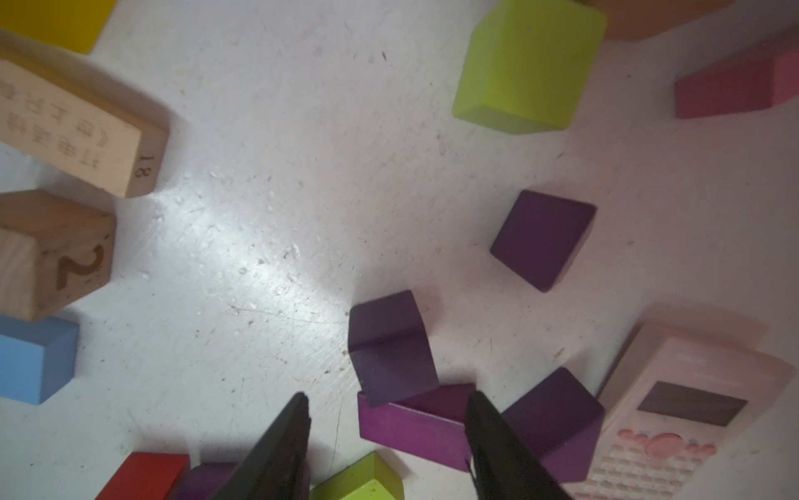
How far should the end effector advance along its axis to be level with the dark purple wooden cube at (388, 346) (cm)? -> about 1.7 centimetres
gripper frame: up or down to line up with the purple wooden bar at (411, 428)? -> down
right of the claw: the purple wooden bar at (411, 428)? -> yes
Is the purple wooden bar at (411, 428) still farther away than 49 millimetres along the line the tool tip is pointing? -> no
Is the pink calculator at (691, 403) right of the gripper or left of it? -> right
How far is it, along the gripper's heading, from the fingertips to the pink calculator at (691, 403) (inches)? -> about 1.5 inches
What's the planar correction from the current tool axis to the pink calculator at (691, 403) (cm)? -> 16.1 centimetres to the right / 4.6 centimetres down
